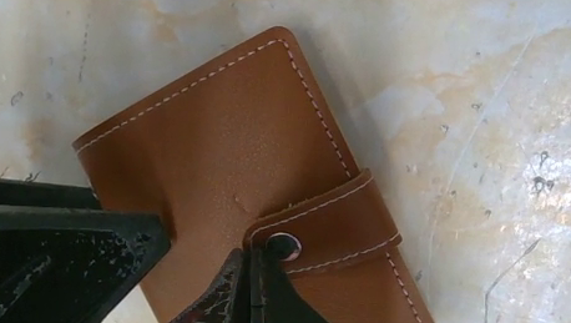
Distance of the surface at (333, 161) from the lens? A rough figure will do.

15 centimeters

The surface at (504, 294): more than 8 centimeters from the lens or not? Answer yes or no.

yes

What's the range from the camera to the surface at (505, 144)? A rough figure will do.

15 centimeters

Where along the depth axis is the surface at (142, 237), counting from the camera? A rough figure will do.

15 centimeters

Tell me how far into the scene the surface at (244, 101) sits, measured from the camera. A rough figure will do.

15 centimeters

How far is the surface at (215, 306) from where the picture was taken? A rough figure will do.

10 centimeters

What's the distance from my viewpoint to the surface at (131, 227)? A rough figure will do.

14 centimeters

